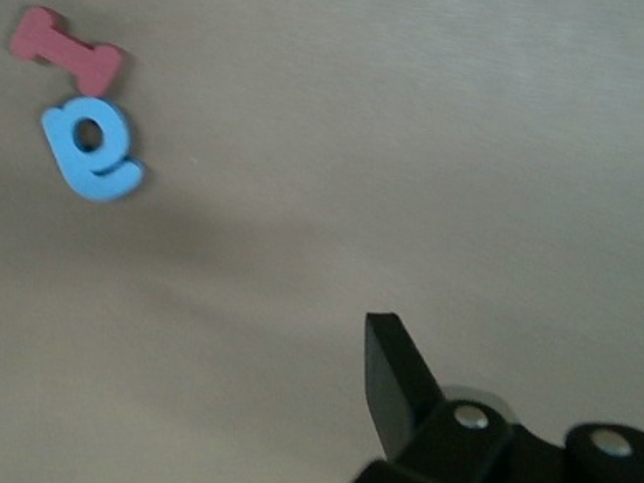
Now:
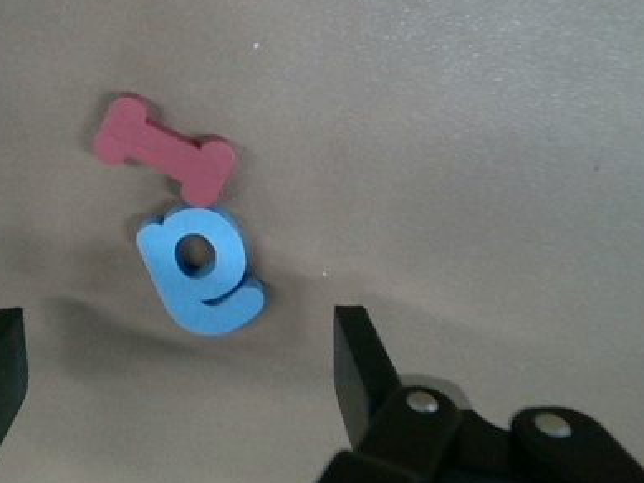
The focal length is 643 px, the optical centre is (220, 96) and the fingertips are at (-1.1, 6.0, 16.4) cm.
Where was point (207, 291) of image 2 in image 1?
[96, 164]
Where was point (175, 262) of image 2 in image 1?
[71, 139]
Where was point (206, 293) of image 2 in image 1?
[94, 165]
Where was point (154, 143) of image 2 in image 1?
[58, 45]
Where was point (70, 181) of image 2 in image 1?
out of view
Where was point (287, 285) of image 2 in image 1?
[162, 167]
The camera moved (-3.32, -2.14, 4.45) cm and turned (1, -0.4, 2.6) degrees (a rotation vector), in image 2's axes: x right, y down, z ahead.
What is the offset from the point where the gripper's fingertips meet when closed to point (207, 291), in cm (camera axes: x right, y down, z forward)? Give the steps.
In image 1: (96, 164)
Lens distortion: small
Without the rotation = (96, 164) rotated by (-1, 0.4, -2.6) degrees = (104, 181)
Shift in y = 181 - 291 = -110 px
Pixels from centre = 181 - 96 = 85 px
Depth = (focal length * move down - pixels from centre * move ahead) / shift = (643 * (-2.14) - 85 * 4.45) / (-110) = (-1376.02 - 378.25) / (-110) = -1754.27 / (-110) = 15.9 cm
Right of the camera = (x - centre x) * depth / focal length = (207 - 220) * 15.9 / 643 = -0.3 cm
Down from the camera = (y - centre y) * depth / focal length = (291 - 96) * 15.9 / 643 = 4.8 cm
From the fingertips = (right, down, depth) - fingertips = (-0.3, 4.8, 15.9) - (-1.1, 6.0, 16.4) = (0.8, -1.2, -0.5) cm
Between the fingers? maybe
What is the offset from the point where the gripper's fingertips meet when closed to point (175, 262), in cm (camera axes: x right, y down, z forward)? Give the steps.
In image 1: (71, 139)
Lens distortion: small
Without the rotation = (71, 139) rotated by (-1, 0.4, -2.6) degrees = (78, 157)
Shift in y = 157 - 262 = -105 px
Pixels from centre = 157 - 96 = 61 px
Depth = (focal length * move down - pixels from centre * move ahead) / shift = (643 * (-2.14) - 61 * 4.45) / (-105) = (-1376.02 - 271.45) / (-105) = -1647.47 / (-105) = 15.7 cm
Right of the camera = (x - centre x) * depth / focal length = (175 - 220) * 15.7 / 643 = -1.1 cm
Down from the camera = (y - centre y) * depth / focal length = (262 - 96) * 15.7 / 643 = 4.1 cm
From the fingertips = (right, down, depth) - fingertips = (-1.1, 4.1, 15.7) - (-1.1, 6.0, 16.4) = (0.0, -1.9, -0.7) cm
Between the fingers? no
